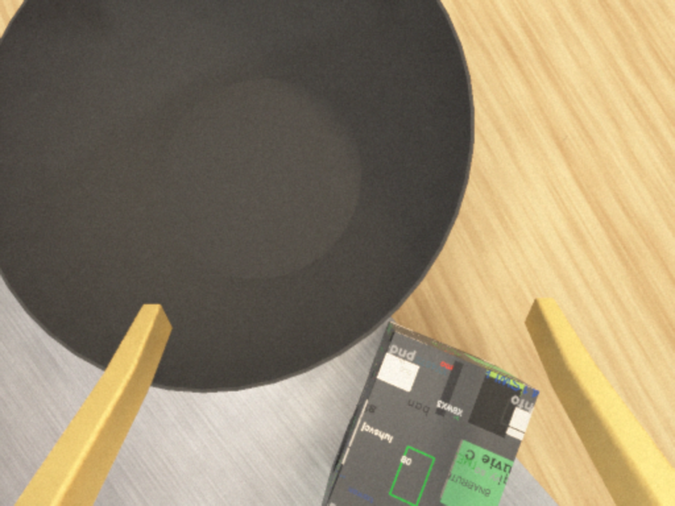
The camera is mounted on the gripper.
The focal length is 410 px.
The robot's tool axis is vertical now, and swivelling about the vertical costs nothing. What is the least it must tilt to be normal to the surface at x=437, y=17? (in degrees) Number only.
85

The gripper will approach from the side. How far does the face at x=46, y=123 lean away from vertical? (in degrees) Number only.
22

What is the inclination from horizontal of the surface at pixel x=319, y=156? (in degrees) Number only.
0

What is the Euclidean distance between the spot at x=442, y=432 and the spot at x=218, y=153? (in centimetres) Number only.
17

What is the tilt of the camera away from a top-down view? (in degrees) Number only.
8

